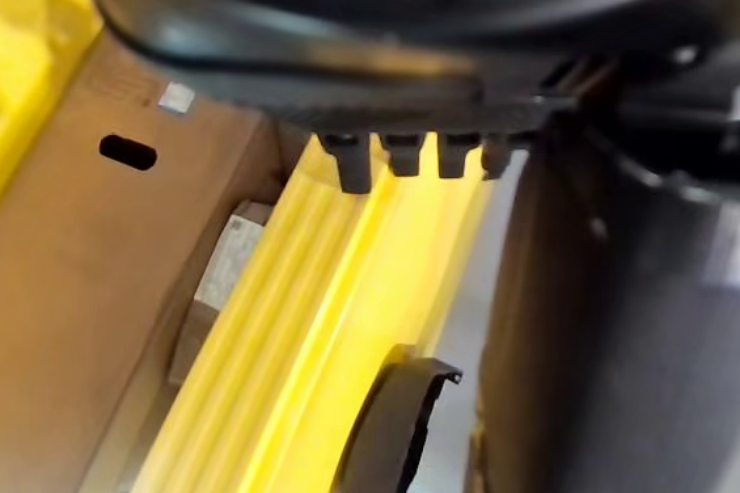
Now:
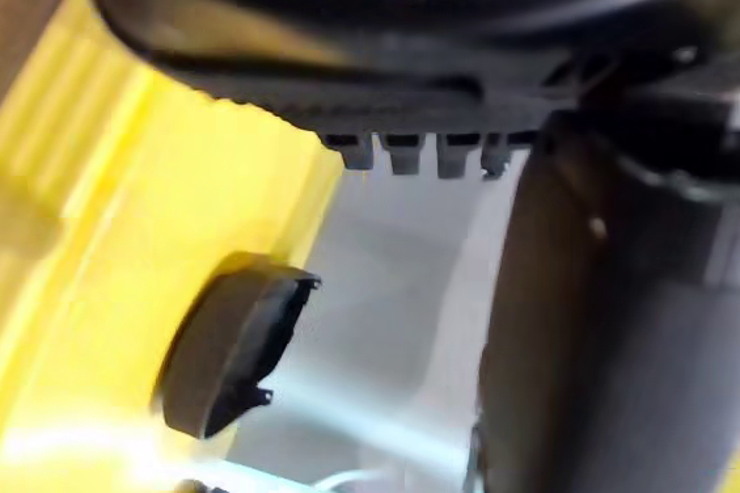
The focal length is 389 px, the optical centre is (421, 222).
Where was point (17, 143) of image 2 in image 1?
[296, 273]
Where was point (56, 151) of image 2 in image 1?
[324, 280]
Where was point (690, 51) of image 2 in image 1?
on the gripper
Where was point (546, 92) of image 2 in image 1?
on the gripper
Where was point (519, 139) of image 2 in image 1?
on the gripper
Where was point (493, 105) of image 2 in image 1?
on the gripper
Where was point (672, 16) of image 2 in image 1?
on the gripper
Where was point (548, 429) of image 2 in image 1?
on the gripper
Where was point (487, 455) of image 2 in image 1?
on the gripper
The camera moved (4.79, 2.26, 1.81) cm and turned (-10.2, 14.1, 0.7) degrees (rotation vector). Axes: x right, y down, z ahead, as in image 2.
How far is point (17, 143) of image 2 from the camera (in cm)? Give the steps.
In image 1: (296, 273)
Lens distortion: small
Without the rotation = (296, 273) rotated by (10.2, -14.1, -0.7) degrees = (181, 207)
Shift in x = 181 - 17 = 164 px
Pixels from centre = 181 - 421 = -240 px
Depth = (focal length · move right - pixels from centre · move ahead) / shift = (389 · 4.79 - (-240) · 1.81) / 164 = (1863.31 - (-434.4)) / 164 = 2297.71 / 164 = 14.0 cm
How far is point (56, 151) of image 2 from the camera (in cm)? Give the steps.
In image 1: (324, 280)
Lens distortion: small
Without the rotation = (324, 280) rotated by (10.2, -14.1, -0.7) degrees = (215, 214)
Shift in x = 215 - 56 = 159 px
Pixels from centre = 215 - 421 = -206 px
Depth = (focal length · move right - pixels from centre · move ahead) / shift = (389 · 4.79 - (-206) · 1.81) / 159 = (1863.31 - (-372.86)) / 159 = 2236.17 / 159 = 14.1 cm
